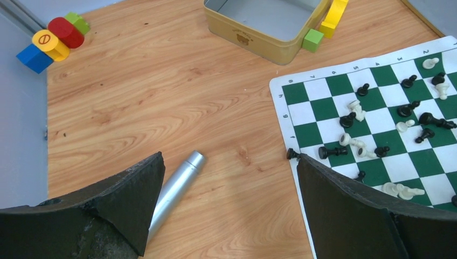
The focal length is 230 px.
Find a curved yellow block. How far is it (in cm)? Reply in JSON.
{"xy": [46, 41], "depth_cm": 44.4}
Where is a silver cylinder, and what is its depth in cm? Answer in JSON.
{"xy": [177, 185], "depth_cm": 32.7}
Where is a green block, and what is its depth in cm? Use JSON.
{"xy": [314, 36], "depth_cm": 39.4}
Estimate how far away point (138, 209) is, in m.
0.108
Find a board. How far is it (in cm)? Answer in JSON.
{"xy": [313, 94], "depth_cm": 38.2}
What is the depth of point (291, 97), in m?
0.385
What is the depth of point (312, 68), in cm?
40.1
